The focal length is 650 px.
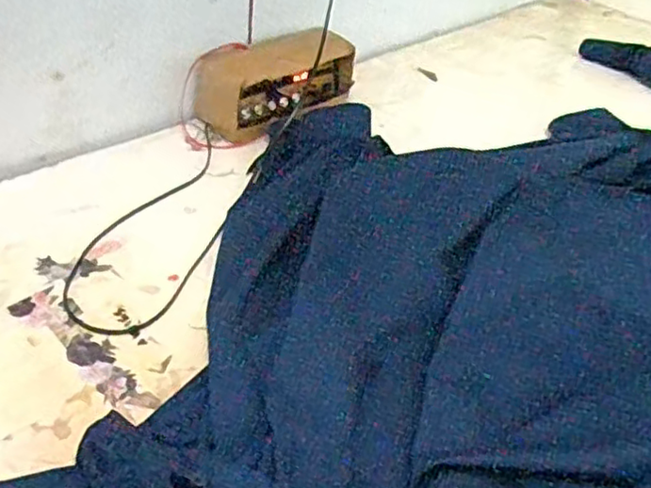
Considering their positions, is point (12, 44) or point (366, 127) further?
point (366, 127)

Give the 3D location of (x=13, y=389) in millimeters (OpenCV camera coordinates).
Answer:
(-221, 103, 458)

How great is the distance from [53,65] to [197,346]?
1.030ft

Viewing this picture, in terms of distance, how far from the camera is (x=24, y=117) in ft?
2.05

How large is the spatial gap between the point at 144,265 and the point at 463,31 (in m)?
0.69

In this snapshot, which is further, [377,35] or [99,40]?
[377,35]

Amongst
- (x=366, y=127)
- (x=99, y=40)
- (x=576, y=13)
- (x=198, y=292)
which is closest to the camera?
(x=198, y=292)

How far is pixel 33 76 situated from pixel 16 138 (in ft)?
0.22

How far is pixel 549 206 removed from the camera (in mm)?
599

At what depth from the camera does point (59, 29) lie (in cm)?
60.0

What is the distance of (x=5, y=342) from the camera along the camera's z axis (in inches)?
19.12

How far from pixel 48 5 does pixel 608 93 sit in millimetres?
697

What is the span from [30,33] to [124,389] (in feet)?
1.11

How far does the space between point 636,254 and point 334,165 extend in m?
0.28

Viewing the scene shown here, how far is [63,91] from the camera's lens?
0.64 m

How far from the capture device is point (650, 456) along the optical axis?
0.43 metres

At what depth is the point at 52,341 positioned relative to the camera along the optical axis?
19.51 inches

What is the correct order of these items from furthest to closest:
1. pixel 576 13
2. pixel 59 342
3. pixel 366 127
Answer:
pixel 576 13
pixel 366 127
pixel 59 342

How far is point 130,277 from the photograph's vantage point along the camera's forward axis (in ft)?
1.81

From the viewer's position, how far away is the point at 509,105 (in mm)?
843

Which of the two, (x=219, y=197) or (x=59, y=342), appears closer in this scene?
(x=59, y=342)

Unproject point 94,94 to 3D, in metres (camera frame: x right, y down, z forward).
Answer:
(-0.235, -0.152, 0.659)

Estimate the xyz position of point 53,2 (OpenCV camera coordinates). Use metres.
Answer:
(-0.244, -0.217, 0.580)
